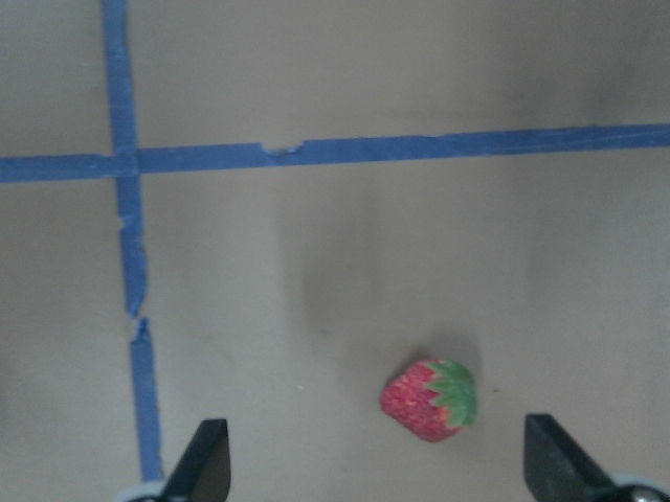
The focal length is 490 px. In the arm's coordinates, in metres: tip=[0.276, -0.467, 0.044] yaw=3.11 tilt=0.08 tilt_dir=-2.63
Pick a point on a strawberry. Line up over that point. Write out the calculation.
Strawberry: pixel (431, 400)
Going straight down, the gripper lands at: (357, 378)
Offset right in the image ≈ 0.025 m
Offset up in the image ≈ -0.001 m
Image right, in the arm's axes = (cos(yaw), sin(yaw)) = (cos(3.11), sin(3.11)) = (-1.000, 0.032)
Image up, in the arm's axes = (-sin(yaw), cos(yaw)) = (-0.032, -1.000)
Move = offset right × image right + offset up × image up = 0.025 × (-1.000, 0.032) + (-0.001) × (-0.032, -1.000) = (-0.025, 0.002) m
New position = tip + move = (0.276, -0.467) + (-0.025, 0.002) = (0.251, -0.465) m
Length of the move = √((-0.025)² + 0.002²) = 0.025 m
Lined up before moving (within 0.02 m)? 0.025 ≥ 0.02, so no
